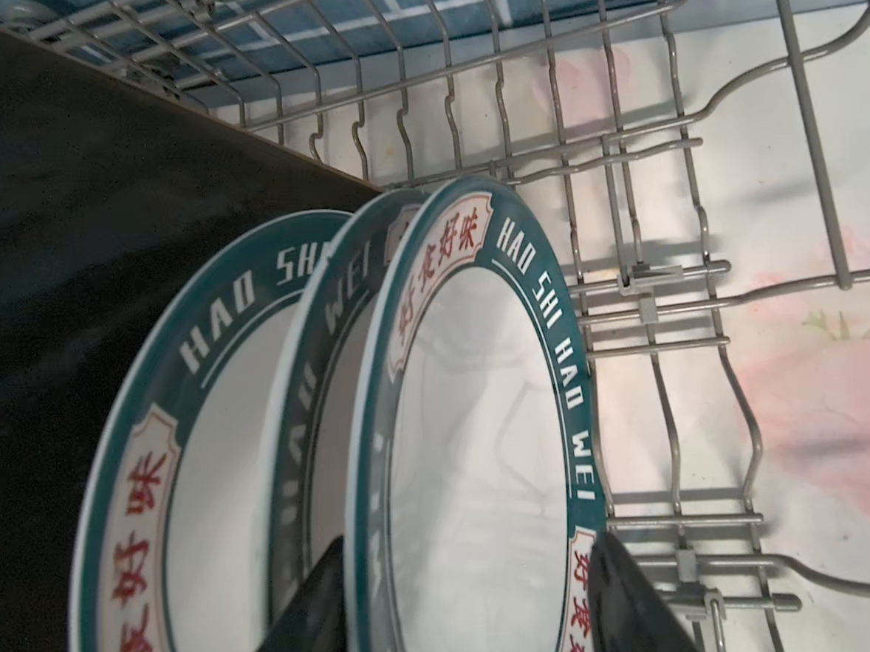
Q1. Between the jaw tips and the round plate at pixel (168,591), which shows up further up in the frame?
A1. The jaw tips.

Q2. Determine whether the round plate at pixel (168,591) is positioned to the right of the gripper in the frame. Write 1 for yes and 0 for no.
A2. 0

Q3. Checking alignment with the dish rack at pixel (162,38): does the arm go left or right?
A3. Left.

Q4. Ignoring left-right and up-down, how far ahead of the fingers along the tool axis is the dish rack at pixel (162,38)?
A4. About 26.0 centimeters.

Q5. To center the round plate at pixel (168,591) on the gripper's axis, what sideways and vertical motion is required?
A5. Left: 7.0 centimeters, then down: 2.6 centimeters.

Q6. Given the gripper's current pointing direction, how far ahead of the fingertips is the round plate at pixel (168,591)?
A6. About 0.6 centimeters.

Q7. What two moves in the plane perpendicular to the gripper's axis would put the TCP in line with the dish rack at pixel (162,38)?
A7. Left: 18.7 centimeters, then up: 6.4 centimeters.

